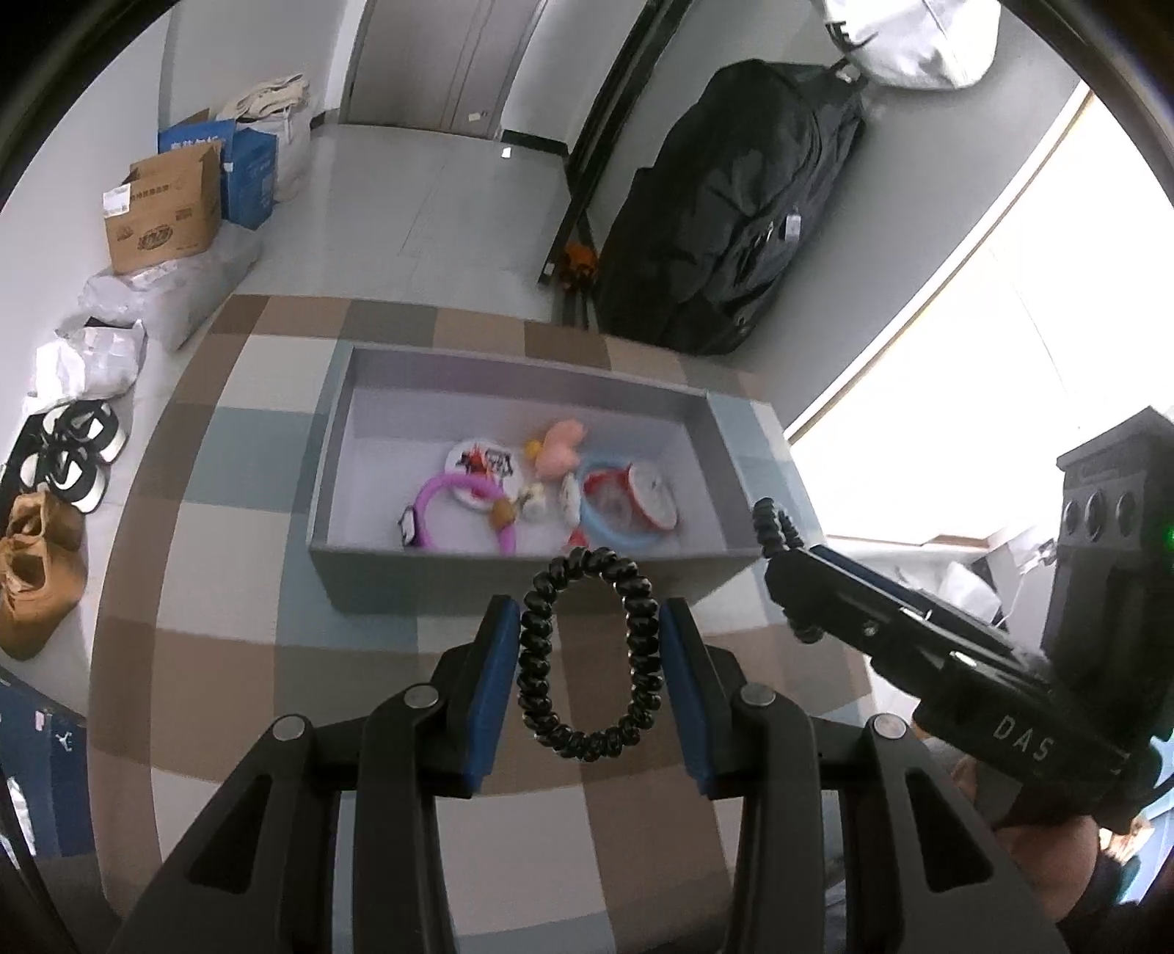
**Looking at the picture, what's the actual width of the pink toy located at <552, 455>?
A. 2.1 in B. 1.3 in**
B

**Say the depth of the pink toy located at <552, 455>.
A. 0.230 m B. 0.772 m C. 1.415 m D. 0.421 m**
A

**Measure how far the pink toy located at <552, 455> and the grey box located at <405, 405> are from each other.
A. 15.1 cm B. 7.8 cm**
B

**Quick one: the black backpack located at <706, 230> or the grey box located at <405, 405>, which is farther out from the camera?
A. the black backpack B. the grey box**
A

